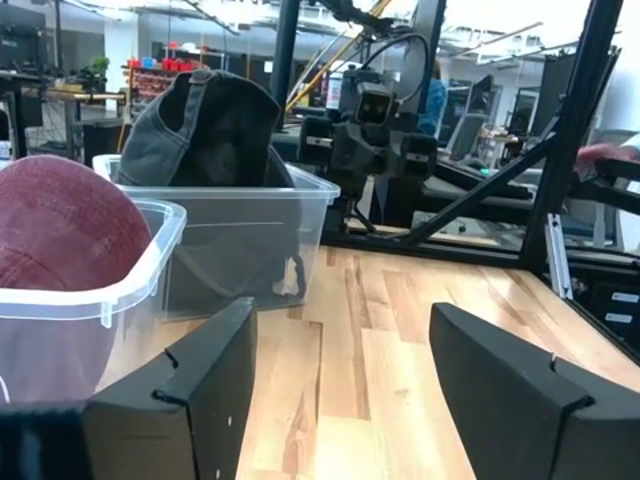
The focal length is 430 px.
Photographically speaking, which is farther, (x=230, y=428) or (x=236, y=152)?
(x=236, y=152)

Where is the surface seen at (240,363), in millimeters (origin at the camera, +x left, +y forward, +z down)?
(16, 87, 25)

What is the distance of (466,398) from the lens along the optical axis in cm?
8.9

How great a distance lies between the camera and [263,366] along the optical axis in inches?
14.91

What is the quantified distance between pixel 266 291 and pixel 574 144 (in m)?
0.486

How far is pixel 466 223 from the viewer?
75.4cm

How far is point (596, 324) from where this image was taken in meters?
0.535

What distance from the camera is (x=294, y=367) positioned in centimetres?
38.2

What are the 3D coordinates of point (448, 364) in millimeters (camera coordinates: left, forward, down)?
(-29, 96, 28)

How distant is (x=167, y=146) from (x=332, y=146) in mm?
238

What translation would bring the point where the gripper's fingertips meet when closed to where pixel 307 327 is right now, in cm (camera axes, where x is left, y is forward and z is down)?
(2.1, 33.7, 7.0)

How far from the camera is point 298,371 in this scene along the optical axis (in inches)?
14.85

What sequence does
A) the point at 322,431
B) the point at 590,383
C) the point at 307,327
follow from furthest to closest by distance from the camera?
the point at 307,327 > the point at 322,431 > the point at 590,383

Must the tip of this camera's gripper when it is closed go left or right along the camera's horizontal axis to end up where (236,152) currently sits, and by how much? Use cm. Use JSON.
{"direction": "left", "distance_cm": 9.6}

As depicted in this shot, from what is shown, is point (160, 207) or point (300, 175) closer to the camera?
point (160, 207)

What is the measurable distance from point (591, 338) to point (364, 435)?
0.335m

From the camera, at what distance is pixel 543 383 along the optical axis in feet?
0.221

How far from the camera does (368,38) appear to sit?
66.0 cm

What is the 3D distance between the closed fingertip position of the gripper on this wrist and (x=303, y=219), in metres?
0.336

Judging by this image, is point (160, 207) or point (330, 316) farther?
point (330, 316)

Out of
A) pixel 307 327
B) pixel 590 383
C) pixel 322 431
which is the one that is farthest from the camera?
pixel 307 327

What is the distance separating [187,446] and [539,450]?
0.174ft

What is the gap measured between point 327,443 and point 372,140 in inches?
14.34

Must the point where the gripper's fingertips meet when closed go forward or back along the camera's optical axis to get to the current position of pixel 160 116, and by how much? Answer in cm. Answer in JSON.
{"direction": "forward", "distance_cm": 28.0}

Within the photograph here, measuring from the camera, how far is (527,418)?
6.9 centimetres

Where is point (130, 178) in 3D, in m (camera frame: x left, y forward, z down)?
(0.177, 0.398, -0.058)

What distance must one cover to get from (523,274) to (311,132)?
390 mm
